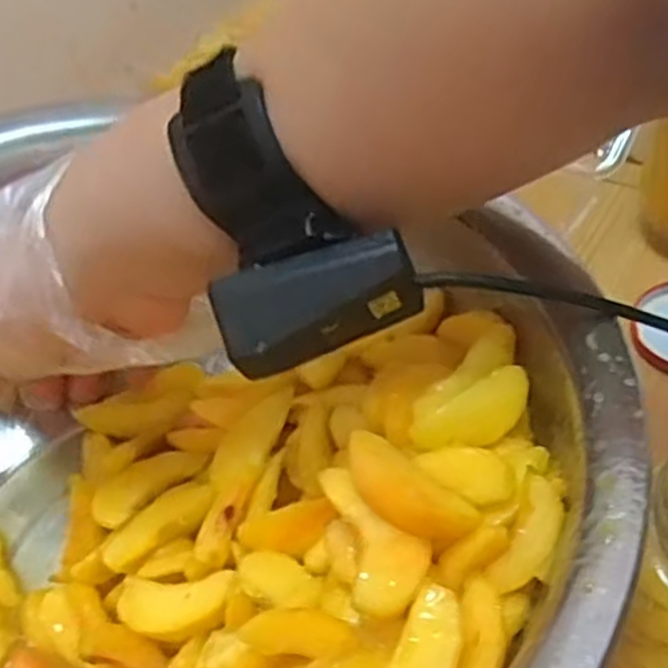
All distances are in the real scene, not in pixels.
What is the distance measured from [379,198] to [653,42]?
11.0 cm

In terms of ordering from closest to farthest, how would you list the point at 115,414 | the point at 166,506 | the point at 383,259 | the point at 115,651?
the point at 383,259 < the point at 115,651 < the point at 166,506 < the point at 115,414

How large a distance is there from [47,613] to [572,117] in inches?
11.16

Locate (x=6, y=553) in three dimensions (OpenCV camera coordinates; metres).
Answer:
(-0.147, 0.105, 0.394)

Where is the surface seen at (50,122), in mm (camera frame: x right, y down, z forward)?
(-120, -87, 429)

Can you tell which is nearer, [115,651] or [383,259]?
[383,259]

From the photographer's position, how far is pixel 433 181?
1.027 ft

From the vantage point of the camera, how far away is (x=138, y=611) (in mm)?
327

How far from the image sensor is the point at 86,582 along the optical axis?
358mm

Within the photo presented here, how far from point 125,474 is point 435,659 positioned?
0.215 m

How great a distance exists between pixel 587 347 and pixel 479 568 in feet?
0.304

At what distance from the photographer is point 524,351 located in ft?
1.076

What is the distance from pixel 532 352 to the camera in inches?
12.79

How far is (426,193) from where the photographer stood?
31.7 cm

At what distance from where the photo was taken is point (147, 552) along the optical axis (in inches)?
13.95

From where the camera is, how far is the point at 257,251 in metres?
0.304

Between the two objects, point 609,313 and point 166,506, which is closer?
point 609,313

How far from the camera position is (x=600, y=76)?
27.6 cm

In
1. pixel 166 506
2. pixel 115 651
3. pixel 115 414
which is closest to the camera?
pixel 115 651

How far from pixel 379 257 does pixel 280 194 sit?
3.8 cm

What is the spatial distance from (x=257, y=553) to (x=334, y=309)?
102 mm

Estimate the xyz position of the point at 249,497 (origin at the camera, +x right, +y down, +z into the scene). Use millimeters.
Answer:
(-35, 73, 355)

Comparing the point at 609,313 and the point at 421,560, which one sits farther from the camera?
the point at 609,313
